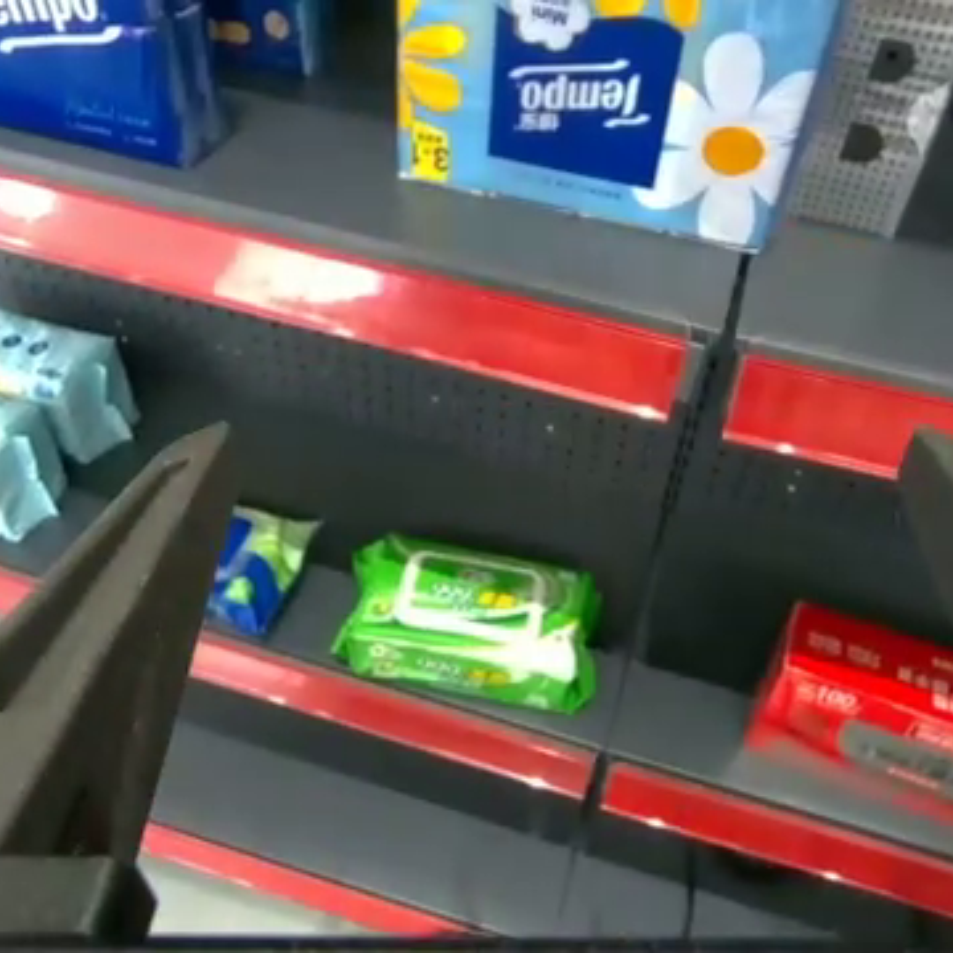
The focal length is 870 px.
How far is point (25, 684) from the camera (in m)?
0.084
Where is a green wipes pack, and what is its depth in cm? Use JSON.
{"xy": [472, 620], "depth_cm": 65.6}
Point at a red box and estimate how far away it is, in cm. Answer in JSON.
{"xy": [872, 692], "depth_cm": 59.9}
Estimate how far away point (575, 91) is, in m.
0.408
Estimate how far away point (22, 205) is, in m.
0.437
